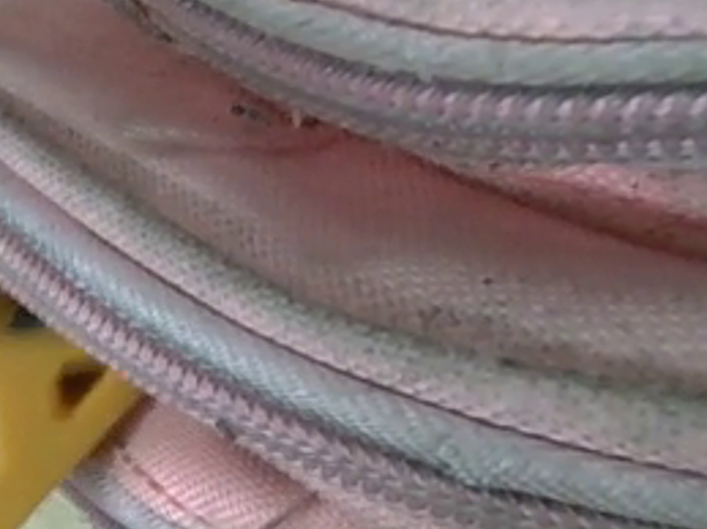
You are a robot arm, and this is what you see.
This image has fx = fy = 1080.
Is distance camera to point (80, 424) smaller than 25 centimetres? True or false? True
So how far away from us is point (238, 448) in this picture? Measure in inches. Approximately 3.6 inches
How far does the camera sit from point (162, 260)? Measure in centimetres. Approximately 8.7 centimetres
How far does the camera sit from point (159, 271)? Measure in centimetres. Approximately 8.7 centimetres
